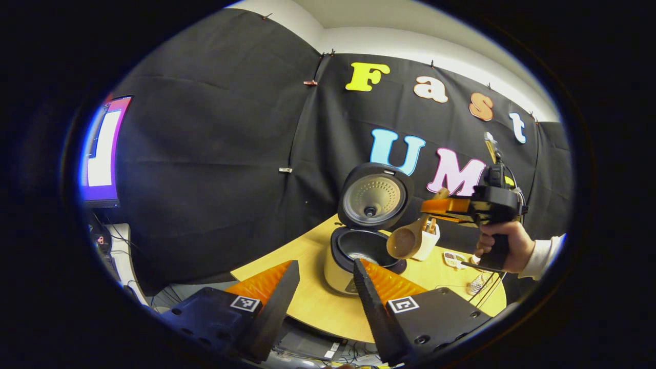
How far back from the lens is the chopstick holder near (428,241)? Report lengths in cm. Answer: 60.0 cm
What's the depth of the rice cooker near (341,274) in this frame? Report lengths in cm. Answer: 35.0 cm
Let me know the depth of the wooden table near (307,302). Report lengths in cm. Answer: 33.4 cm
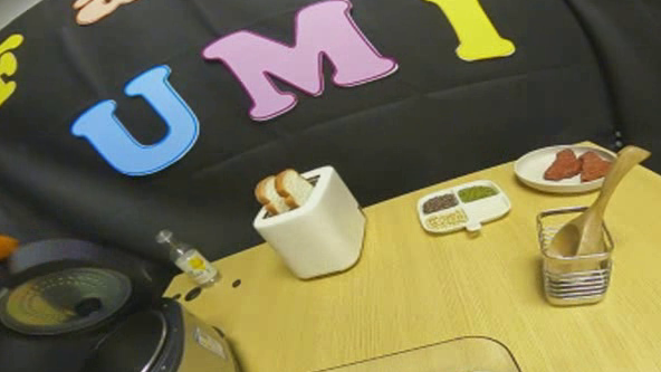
How far back from the lens is the divided condiment dish near (463,207)? Report lengths in cm. Answer: 57.0 cm
What's the depth of the plate near (533,172) in this frame? Report lengths in cm. Answer: 58.3 cm
Let me know the depth of the white toaster near (314,235). Report lengths in cm. Answer: 52.7 cm
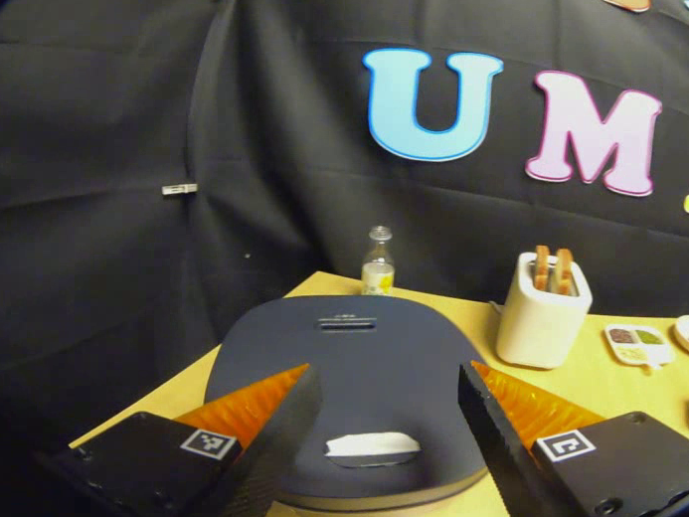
How far back from the lens is the spot at (340,179)? Report lengths in cm. Answer: 77.7 cm
What's the depth of the spot at (497,94) in this frame? Report lengths in cm. Answer: 57.4 cm
Let me know the depth of the spot at (520,86). Report lengths in cm. Answer: 54.5 cm
